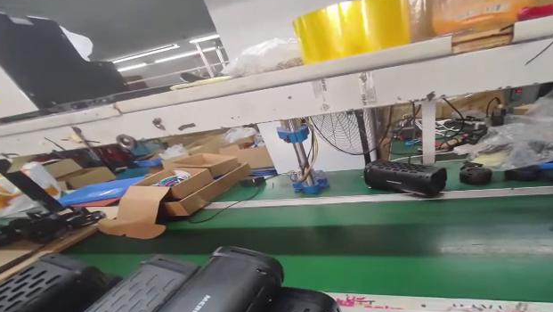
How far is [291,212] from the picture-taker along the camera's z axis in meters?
0.957

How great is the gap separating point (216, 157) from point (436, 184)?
0.976m

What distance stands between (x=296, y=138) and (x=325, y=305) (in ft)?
2.039

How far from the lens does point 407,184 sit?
0.743m

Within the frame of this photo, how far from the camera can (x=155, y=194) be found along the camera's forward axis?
3.338 ft

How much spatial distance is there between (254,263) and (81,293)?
0.347 meters

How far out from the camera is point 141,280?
368 millimetres

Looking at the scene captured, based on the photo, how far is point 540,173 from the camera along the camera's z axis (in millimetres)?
683

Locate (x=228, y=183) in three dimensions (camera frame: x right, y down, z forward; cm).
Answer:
(-18.5, 14.6, 116.3)

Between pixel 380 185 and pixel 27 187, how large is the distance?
1.443m

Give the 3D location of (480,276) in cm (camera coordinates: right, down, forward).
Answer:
(77.6, 58.9, 84.8)

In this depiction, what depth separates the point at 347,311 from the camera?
0.385m

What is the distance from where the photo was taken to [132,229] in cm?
98.5

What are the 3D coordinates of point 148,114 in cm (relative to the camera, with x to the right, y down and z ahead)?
(-14.3, -5.7, 38.2)

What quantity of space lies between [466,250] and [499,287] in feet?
2.138

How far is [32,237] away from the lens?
42.32 inches

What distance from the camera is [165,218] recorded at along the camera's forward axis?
1006mm
